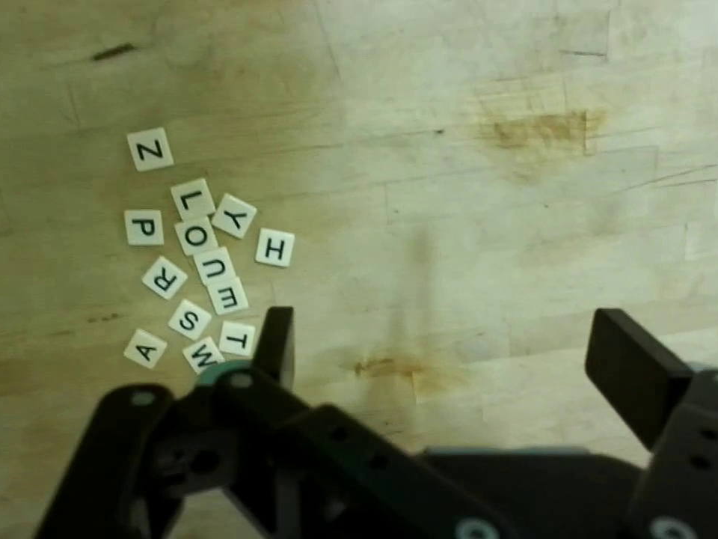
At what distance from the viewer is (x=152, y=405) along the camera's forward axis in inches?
4.07

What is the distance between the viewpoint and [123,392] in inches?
4.15

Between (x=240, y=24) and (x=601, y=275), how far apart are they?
24.0cm

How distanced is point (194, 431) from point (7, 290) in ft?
0.801

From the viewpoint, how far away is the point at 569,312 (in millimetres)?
331

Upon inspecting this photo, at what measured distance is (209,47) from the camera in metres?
0.264

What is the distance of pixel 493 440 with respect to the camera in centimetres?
35.7

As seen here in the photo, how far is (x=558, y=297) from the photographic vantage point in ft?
1.073

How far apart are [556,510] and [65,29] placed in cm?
28.3

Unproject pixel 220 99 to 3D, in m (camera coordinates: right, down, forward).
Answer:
(-0.069, -0.085, 0.272)

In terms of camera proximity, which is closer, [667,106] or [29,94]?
[29,94]

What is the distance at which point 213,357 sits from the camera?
315 mm

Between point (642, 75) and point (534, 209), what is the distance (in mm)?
84

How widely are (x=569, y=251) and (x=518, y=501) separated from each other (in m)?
0.255

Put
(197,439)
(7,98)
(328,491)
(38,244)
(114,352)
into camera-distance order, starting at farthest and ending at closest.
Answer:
1. (114,352)
2. (38,244)
3. (7,98)
4. (197,439)
5. (328,491)

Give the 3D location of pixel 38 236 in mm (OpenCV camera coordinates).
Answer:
(-170, -18, 285)

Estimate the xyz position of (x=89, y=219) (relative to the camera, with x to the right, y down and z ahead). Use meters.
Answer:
(-0.142, -0.026, 0.284)

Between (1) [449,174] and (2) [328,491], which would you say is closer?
(2) [328,491]

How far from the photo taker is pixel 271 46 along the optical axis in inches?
10.48

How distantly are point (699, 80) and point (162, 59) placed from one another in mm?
273

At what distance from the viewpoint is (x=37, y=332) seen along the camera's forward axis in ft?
0.991

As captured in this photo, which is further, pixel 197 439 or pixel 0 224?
pixel 0 224

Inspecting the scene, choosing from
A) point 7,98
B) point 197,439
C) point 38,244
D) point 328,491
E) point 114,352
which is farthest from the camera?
point 114,352
